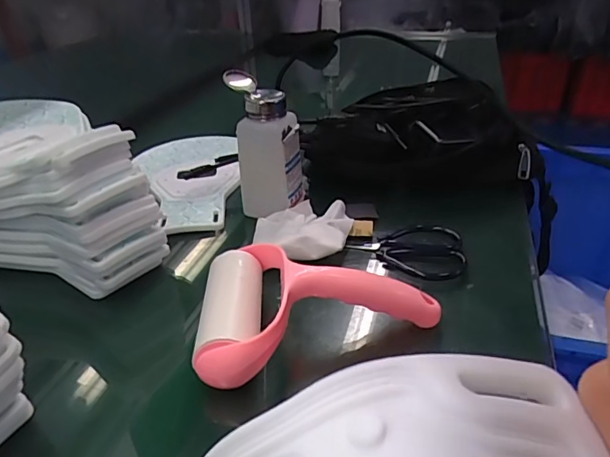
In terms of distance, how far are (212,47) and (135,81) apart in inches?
17.99

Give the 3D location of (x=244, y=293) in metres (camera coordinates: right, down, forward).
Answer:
(-0.045, 0.048, 0.352)

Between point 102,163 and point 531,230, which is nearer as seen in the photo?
point 102,163

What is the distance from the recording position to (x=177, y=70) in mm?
1506

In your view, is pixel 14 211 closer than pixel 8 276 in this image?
Yes

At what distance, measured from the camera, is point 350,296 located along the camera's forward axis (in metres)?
0.343

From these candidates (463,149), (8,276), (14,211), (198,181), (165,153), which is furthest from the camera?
(165,153)

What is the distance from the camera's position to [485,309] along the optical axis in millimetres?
382

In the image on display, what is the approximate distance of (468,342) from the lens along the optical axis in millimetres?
365

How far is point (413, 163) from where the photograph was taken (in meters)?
0.515

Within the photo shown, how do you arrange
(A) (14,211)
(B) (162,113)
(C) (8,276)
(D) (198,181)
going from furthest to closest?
(B) (162,113) > (D) (198,181) > (C) (8,276) > (A) (14,211)

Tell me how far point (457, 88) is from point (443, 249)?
0.674 feet

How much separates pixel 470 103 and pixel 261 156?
0.835ft

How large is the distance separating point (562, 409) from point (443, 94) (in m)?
0.484

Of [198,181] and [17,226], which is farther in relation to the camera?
[198,181]

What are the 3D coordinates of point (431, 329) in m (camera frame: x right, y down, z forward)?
(0.097, 0.078, 0.367)

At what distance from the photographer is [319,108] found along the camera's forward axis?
1.408m

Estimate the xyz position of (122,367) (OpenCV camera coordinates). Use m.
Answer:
(-0.172, 0.131, 0.450)

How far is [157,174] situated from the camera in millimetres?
606

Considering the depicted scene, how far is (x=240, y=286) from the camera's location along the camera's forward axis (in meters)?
0.354

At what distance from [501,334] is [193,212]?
1.059 ft

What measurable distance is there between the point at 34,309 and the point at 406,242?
365 millimetres

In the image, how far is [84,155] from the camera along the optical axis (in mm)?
352
